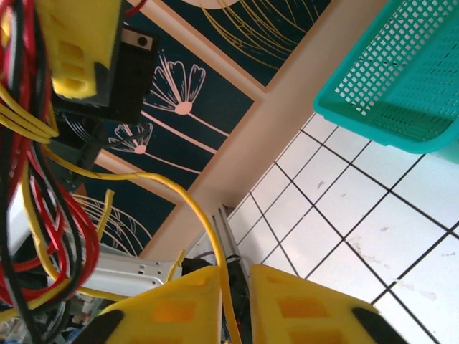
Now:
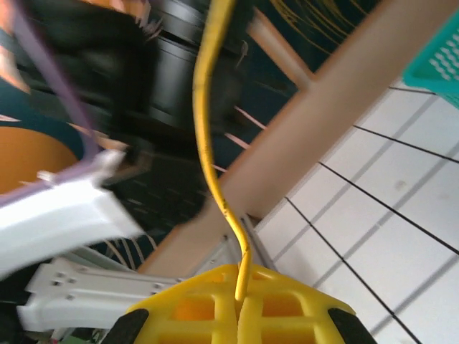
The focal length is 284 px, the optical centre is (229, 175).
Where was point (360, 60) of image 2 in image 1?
[304, 71]
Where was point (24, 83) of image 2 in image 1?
moved
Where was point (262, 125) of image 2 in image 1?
[226, 133]
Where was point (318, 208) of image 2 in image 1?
[269, 202]
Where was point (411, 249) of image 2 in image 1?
[319, 235]
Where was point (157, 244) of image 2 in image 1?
[152, 235]
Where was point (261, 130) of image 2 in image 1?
[226, 138]
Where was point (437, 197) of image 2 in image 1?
[340, 196]
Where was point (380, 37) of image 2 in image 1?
[320, 50]
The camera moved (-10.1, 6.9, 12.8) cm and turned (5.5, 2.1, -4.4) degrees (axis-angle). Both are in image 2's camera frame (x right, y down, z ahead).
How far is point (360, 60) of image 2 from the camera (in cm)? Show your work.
Match in image 1: (304, 71)
Lens distortion: small
Corrected for the turn = (304, 71) rotated by (-5.5, -2.1, 4.4) degrees = (297, 107)
Shift in x = 297 − 360 = -63 px
Pixels from centre = 297 − 229 = 68 px
Depth = (focal length × move right − pixels from centre × move ahead) / shift = (284 × (-10.1) − 68 × 12.8) / (-63) = (-2868.4 − 870.4) / (-63) = -3738.8 / (-63) = 59.3 cm
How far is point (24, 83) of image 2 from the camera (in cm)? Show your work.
Match in image 1: it moved, so can't triangulate
Depth ≈ 15.8 cm
